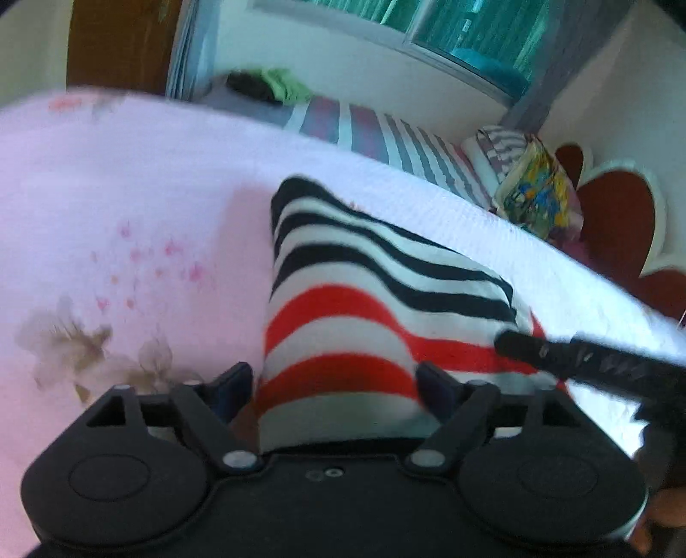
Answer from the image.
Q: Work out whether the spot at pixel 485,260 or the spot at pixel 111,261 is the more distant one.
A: spot at pixel 485,260
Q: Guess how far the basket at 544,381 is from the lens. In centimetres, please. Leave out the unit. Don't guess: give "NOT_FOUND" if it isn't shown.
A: NOT_FOUND
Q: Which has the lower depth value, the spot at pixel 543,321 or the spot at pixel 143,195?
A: spot at pixel 143,195
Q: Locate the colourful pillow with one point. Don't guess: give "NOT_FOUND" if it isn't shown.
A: 536,192
